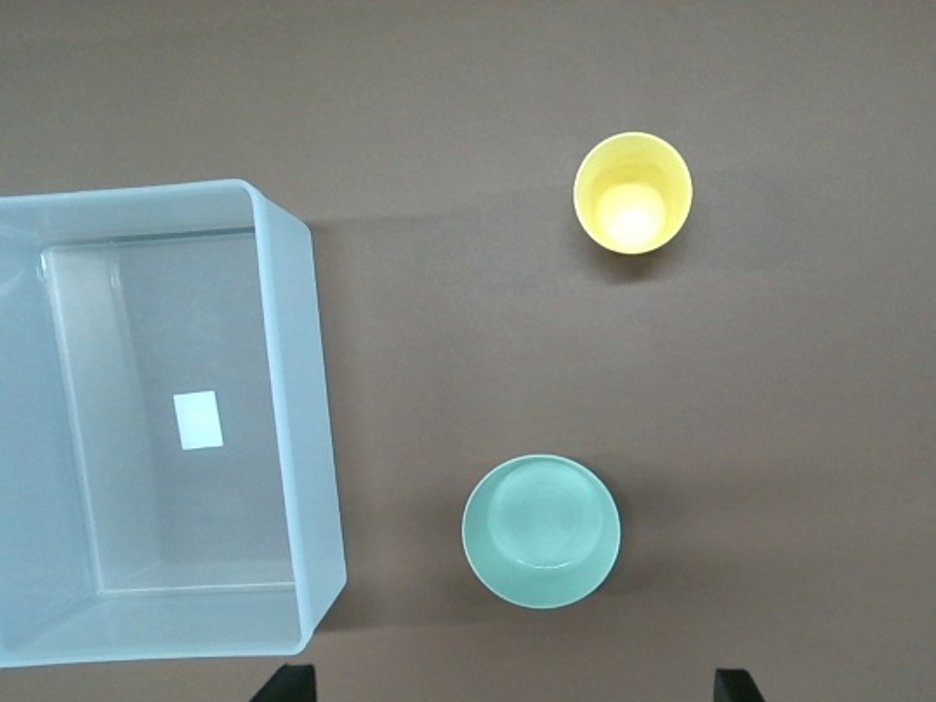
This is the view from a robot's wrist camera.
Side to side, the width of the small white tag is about 3.6 centimeters.
